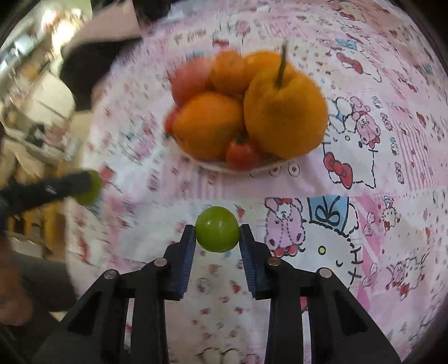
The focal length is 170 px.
For the spot at <302, 142> and the heaped plate at <212, 165>, whose distance to the camera is larger?
Answer:
heaped plate at <212, 165>
How far does the camera sit from the spot at <179, 292>? [inches] Leave out the unit.
Answer:
2.5
Taking depth into account, what's the distance between the spot at <302, 142> and the heaped plate at <212, 165>? [inches] Leave out the unit.
Answer:
3.8
Depth estimate for the spot at <168, 50>, please. [inches] Leave out the unit.
Answer:
12.9
What distance separates the spot at <339, 307> from the camera? [inches] Leave out the unit.
Answer:
1.7
Depth-wise, how much farther is the spot at <176, 213> than the spot at <122, 277>? [inches] Leave out the unit.
Answer:
5.3
Distance of the spot at <136, 219> from the lens? [inches] Leave out the unit.
Answer:
8.3
